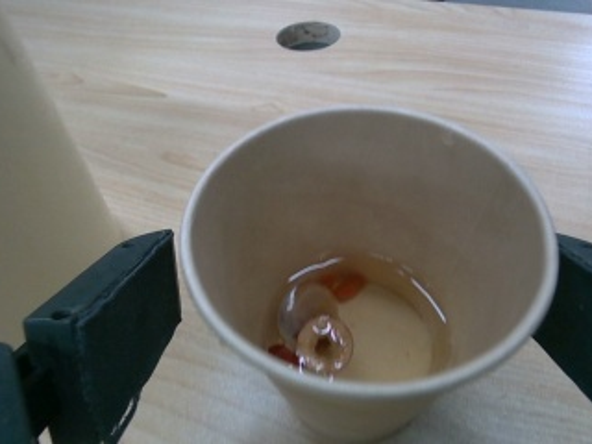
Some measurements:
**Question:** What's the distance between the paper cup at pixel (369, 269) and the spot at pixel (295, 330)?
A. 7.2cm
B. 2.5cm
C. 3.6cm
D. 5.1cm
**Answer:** C

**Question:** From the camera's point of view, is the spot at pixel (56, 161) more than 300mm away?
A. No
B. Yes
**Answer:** A

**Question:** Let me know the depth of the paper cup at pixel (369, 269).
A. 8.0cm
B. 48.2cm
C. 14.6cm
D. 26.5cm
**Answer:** C

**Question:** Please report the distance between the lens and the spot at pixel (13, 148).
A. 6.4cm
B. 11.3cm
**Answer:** B

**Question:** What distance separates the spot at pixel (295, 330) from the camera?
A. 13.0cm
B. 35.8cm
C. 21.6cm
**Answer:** A

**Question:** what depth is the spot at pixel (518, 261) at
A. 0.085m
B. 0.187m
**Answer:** A

